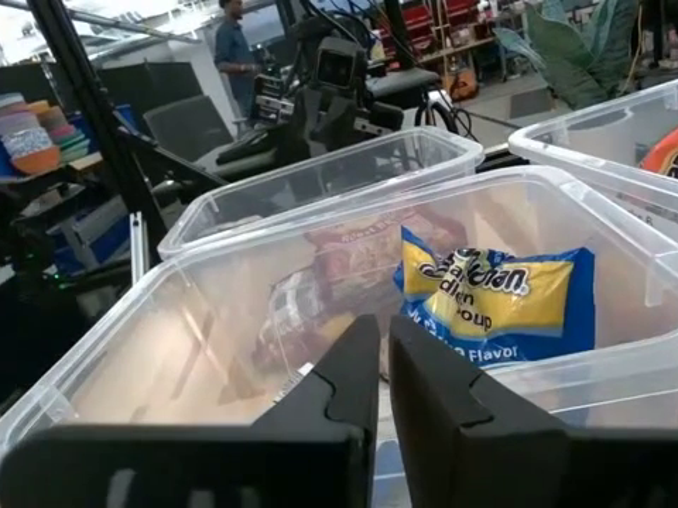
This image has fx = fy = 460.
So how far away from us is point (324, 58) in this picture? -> 561 mm.
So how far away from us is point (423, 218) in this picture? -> 301 mm.
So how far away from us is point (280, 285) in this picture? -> 333 mm.
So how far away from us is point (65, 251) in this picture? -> 2740 mm.
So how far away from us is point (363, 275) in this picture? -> 326 mm.
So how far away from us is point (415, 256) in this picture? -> 255 mm.
